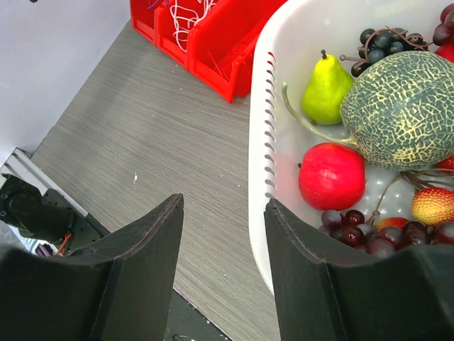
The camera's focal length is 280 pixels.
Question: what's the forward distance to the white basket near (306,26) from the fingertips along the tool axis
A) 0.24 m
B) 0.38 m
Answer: A)

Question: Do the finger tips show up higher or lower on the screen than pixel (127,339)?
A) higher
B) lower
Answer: A)

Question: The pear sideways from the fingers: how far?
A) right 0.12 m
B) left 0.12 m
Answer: A)

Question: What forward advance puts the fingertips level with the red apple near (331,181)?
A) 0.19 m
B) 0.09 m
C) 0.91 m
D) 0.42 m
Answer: B)

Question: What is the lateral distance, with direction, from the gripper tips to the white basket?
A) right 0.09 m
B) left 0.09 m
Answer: A)

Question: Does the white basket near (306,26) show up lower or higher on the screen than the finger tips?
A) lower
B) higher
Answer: B)

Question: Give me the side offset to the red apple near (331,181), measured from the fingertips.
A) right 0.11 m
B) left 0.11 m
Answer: A)

